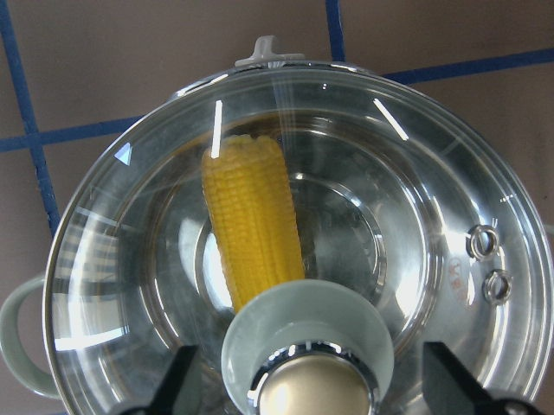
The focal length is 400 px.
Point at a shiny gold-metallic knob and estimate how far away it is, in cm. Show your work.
Pixel: (312, 394)
Opposite edges: (263, 383), (365, 383)
Span in the image = 365 - 263 = 102 px
Actual span ~ 3.8 cm
Distance from the camera = focal length * actual span / span in the image = 400 * 3.8 / 102 = 14.9 cm
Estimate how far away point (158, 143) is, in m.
0.194
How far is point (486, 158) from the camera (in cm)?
19.6
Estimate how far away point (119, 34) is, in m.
0.306
